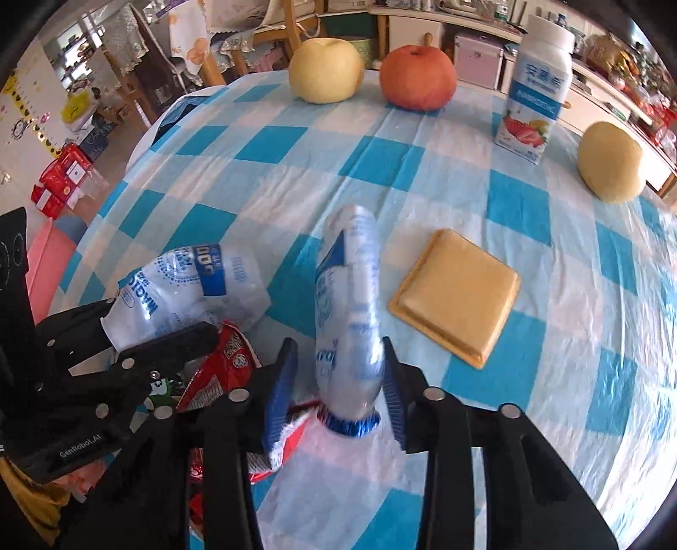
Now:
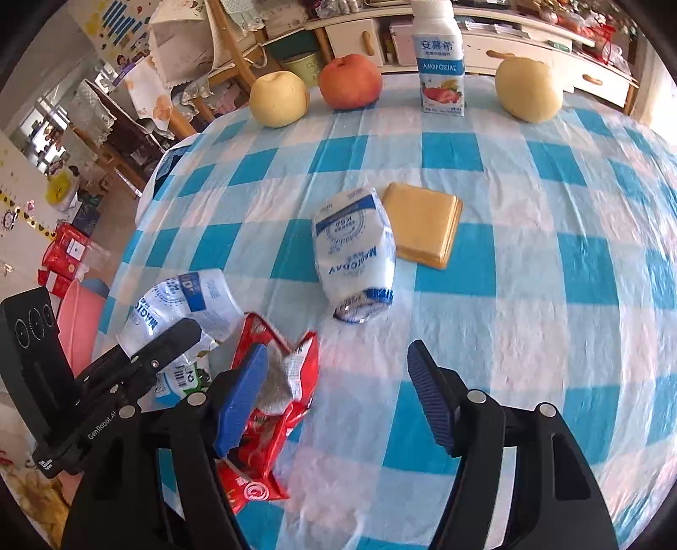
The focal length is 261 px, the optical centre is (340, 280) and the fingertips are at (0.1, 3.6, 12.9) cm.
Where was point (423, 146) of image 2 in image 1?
[490, 189]
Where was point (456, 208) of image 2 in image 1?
[514, 290]
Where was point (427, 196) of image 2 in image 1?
[486, 264]
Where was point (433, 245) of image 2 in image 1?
[479, 337]
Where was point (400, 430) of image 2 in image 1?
[374, 533]
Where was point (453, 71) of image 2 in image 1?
[550, 112]
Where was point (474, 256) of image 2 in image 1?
[518, 359]
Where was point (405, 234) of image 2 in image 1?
[449, 311]
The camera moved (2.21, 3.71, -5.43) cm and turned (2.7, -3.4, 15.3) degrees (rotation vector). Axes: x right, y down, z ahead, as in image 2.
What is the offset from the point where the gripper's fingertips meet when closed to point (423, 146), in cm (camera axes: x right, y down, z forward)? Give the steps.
Match in image 1: (490, 189)
Lens distortion: too large to triangulate
Estimated depth ~ 21.5 cm
Right of the camera ~ 7.9 cm
Down from the camera ~ -12.6 cm
From the fingertips = (right, down, depth) - fingertips = (7.9, -12.6, 21.5) - (0.1, 3.6, 12.9) = (7.8, -16.2, 8.6) cm
Between the fingers? no
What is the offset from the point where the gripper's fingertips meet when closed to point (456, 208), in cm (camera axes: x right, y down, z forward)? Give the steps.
Match in image 1: (514, 290)
Lens distortion: too large to triangulate
Estimated depth ~ 17.1 cm
Right of the camera ~ 8.4 cm
Down from the camera ~ -5.2 cm
From the fingertips = (right, down, depth) - fingertips = (8.4, -5.2, 17.1) - (0.1, 3.6, 12.9) = (8.3, -8.8, 4.2) cm
Between the fingers? no
